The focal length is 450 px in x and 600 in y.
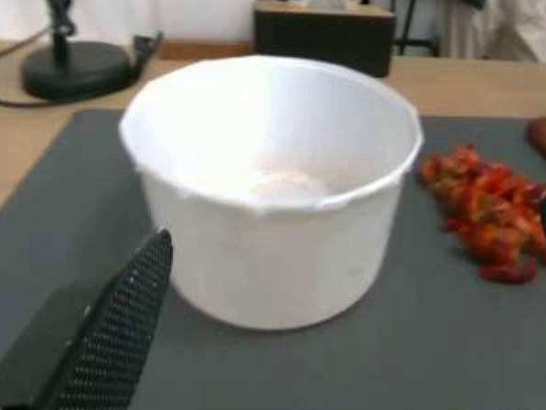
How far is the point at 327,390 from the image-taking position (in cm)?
28.6

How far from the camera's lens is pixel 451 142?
0.56 m

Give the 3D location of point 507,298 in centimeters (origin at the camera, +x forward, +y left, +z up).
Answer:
(35.4, -19.3, -5.8)

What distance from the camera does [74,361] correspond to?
7.7cm

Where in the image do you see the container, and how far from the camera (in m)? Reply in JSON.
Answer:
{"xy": [274, 183], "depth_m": 0.459}

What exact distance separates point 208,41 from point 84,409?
0.74 m

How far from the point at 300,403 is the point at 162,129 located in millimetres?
205

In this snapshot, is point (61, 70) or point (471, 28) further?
point (471, 28)

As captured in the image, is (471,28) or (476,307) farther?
(471,28)

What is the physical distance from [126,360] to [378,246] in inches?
10.11

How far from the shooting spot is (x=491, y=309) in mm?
343

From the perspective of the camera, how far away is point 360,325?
327 mm

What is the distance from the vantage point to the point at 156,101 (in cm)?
38.0

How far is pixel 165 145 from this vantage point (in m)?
0.38

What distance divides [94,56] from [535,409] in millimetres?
609

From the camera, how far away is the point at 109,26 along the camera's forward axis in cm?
78.6

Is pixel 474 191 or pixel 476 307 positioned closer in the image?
pixel 476 307

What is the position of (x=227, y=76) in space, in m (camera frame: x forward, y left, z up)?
(0.441, 0.044, 0.094)
